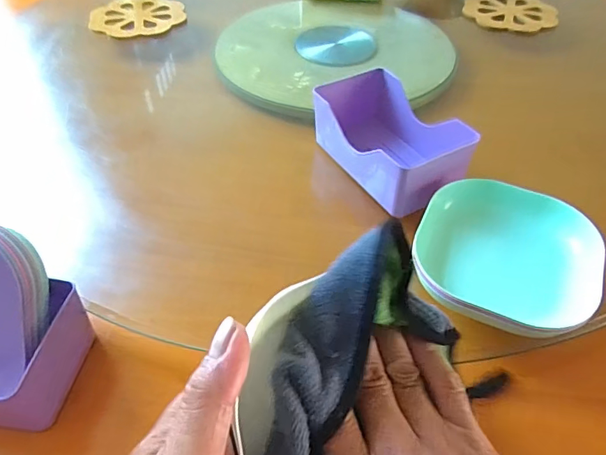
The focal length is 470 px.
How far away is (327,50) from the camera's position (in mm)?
657

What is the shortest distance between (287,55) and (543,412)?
51.8 cm

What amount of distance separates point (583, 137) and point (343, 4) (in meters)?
0.429

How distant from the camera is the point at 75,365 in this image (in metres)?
0.357

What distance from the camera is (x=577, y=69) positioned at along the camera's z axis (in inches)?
23.29

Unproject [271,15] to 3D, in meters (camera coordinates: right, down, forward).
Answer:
(-0.050, -0.336, 0.739)

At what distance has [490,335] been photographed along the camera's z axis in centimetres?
34.9

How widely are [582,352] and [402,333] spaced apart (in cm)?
19.9

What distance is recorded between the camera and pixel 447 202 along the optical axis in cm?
39.2

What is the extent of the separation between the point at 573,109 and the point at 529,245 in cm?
28.7

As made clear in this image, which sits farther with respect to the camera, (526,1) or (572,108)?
(526,1)

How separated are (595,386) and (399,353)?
199mm

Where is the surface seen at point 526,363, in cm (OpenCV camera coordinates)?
(17.6, 10.7, 37.0)

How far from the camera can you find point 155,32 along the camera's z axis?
0.684 m

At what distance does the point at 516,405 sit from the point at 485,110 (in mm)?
394

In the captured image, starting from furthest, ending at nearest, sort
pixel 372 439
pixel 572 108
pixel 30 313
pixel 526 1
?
pixel 526 1 > pixel 572 108 > pixel 30 313 > pixel 372 439

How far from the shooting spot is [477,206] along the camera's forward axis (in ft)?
1.289

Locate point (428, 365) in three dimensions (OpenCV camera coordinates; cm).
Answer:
(7.0, 7.6, 26.1)

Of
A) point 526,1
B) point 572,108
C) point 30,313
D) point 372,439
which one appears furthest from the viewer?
point 526,1

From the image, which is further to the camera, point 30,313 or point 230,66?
point 230,66

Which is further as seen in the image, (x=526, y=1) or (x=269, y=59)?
(x=526, y=1)

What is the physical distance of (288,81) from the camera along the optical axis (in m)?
0.600

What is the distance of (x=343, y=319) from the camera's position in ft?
0.771
